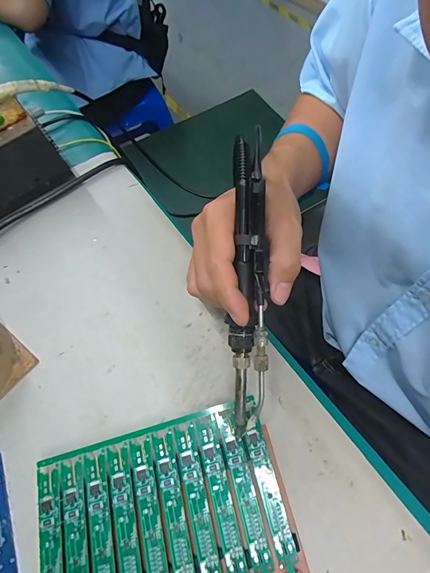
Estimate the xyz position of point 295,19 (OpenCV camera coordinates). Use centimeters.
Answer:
(42.1, -139.5, 173.1)

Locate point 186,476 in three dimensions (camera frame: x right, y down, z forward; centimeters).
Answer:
(-1.9, 13.6, 26.0)

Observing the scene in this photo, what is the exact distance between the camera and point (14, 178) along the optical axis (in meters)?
0.373

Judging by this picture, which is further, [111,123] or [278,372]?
[111,123]

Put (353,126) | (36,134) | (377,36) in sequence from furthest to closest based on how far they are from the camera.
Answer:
(36,134) → (353,126) → (377,36)

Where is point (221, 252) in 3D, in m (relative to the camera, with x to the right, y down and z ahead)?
(0.006, -0.024, 0.243)

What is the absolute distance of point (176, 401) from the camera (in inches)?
11.72

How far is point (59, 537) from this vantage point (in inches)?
10.05

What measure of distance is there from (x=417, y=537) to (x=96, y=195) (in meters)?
0.420

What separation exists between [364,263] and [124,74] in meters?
0.772

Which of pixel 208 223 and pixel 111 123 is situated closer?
pixel 208 223

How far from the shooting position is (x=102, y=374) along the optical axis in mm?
316

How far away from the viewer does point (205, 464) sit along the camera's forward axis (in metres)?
0.261

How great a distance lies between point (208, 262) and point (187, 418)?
0.123m

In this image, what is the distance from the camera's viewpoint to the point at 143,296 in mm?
342

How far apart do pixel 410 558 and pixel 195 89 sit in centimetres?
181.9

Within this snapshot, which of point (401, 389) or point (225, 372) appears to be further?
point (401, 389)

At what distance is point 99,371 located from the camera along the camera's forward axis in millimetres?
317

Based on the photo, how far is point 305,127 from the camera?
36.3 cm

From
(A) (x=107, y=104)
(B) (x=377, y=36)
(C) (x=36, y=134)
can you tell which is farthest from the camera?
(A) (x=107, y=104)

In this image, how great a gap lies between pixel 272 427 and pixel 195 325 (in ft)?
0.361

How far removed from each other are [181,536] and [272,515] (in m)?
0.064

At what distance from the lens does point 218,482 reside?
0.255 m
